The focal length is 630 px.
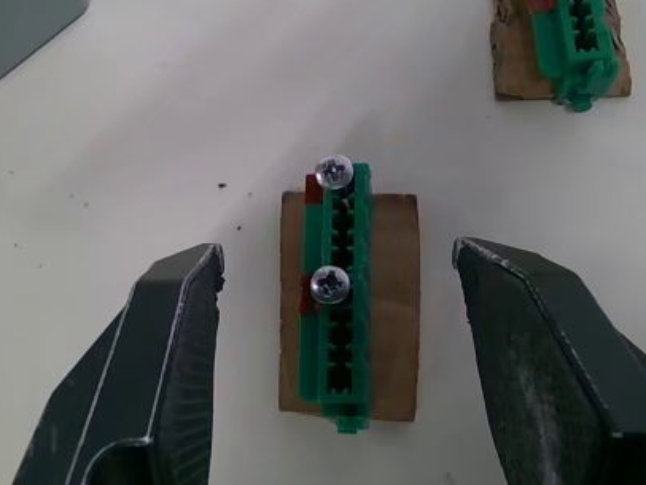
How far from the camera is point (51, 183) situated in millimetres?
137

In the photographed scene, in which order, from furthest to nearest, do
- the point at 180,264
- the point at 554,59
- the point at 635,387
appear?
the point at 554,59, the point at 180,264, the point at 635,387

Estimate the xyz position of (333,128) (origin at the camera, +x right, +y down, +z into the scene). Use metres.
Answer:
(0.002, -0.024, 0.131)

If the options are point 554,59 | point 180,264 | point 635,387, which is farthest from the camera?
point 554,59

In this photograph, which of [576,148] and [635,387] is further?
[576,148]

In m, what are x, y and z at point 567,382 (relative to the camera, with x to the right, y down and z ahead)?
(0.025, 0.014, 0.065)

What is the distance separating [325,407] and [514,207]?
54 millimetres

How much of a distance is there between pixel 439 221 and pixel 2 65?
0.359 ft

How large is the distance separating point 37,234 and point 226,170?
0.147ft

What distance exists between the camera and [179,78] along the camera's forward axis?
0.141 m

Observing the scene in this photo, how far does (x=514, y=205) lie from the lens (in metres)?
0.123

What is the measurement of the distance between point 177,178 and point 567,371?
3.66 inches

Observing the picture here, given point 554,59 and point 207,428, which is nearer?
point 207,428

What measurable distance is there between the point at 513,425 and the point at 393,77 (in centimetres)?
8.0

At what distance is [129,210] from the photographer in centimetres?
13.3

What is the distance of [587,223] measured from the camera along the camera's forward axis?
0.121 m

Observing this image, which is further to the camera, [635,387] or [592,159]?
[592,159]

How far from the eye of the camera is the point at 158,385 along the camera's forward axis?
0.064 m

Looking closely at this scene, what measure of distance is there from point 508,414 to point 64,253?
0.317 feet

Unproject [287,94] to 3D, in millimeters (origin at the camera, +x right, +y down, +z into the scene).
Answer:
(-8, -33, 136)

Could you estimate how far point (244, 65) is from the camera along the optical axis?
13.9 centimetres

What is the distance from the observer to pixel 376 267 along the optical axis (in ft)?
0.384

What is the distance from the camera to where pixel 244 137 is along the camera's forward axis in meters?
0.134
